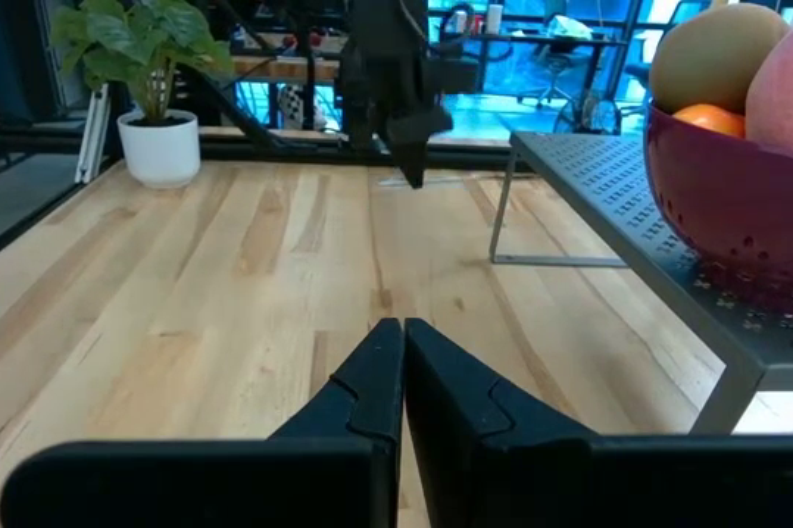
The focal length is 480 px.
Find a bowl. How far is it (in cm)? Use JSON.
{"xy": [746, 196], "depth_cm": 16.9}
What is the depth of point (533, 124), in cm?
384.0
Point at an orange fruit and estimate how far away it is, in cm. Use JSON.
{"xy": [708, 116], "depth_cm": 19.0}
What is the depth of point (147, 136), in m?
0.577
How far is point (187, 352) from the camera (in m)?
0.358
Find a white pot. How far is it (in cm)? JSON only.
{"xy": [161, 147], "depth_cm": 58.9}
